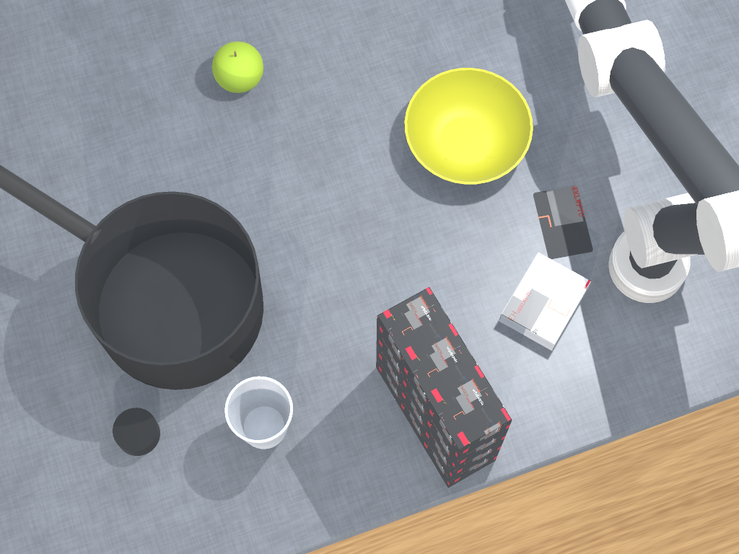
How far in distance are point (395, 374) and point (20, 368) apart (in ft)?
1.450

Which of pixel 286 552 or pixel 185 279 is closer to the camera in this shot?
pixel 286 552

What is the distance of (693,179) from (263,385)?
51.7 cm

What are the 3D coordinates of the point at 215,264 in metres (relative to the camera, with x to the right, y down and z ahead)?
(-0.181, -0.015, 1.647)

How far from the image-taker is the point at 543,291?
161.2 cm

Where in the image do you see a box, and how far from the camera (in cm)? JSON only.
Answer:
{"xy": [439, 387], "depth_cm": 139.8}

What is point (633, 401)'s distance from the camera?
1.597 m

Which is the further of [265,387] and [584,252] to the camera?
[584,252]

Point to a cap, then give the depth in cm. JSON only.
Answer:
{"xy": [136, 431], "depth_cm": 156.1}

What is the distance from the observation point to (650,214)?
1506mm

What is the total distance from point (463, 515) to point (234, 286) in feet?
3.255

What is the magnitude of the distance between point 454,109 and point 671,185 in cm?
27.7

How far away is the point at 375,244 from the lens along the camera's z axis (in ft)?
5.447

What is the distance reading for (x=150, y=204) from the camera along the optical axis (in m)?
1.575

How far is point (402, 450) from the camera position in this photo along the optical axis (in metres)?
1.579

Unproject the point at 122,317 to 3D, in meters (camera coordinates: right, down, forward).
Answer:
(-0.286, 0.046, 1.626)

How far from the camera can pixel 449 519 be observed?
2.479m

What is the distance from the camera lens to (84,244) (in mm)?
1537
